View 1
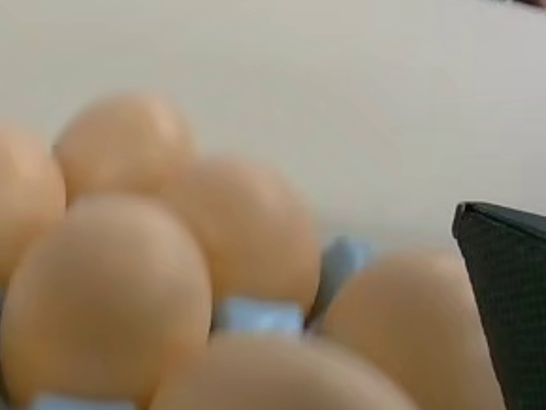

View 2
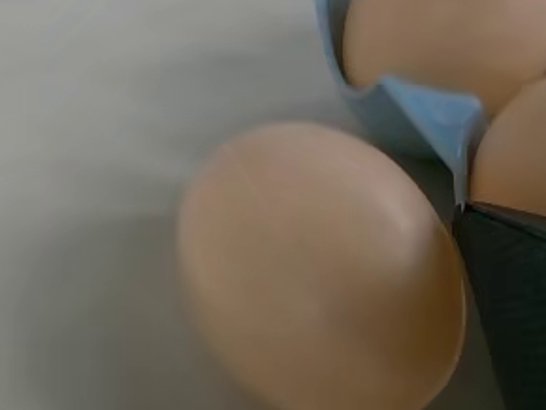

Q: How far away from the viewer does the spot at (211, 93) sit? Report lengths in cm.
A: The spot at (211, 93) sits about 16.7 centimetres away.
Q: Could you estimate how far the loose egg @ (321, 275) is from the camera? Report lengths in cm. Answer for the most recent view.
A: It's roughly 9.6 centimetres from the lens.
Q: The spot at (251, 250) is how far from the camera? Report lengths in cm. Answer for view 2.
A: Looks like 10.1 centimetres.
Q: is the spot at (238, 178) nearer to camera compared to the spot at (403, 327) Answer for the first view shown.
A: no
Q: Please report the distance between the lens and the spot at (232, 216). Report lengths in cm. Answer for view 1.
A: The depth is 16.5 centimetres.
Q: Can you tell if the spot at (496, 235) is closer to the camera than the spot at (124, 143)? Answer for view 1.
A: yes
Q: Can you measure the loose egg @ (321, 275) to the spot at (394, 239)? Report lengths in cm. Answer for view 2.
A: Best guess: 1.1 centimetres.
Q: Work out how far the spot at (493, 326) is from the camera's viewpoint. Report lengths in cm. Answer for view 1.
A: 10.0 centimetres from the camera.
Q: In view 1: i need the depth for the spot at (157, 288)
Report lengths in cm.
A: 13.6 centimetres.
